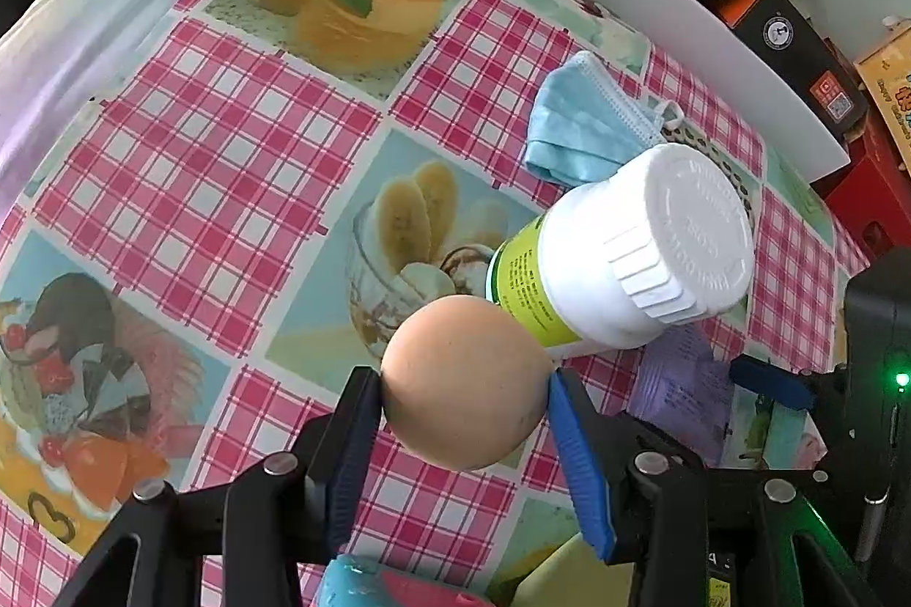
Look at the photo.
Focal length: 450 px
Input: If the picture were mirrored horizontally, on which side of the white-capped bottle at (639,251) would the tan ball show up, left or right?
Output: right
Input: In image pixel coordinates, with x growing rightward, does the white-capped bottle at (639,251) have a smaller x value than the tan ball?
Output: no
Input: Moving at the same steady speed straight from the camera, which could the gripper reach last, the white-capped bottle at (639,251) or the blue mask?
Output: the blue mask
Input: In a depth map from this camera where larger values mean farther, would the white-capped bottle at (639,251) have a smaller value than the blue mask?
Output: yes
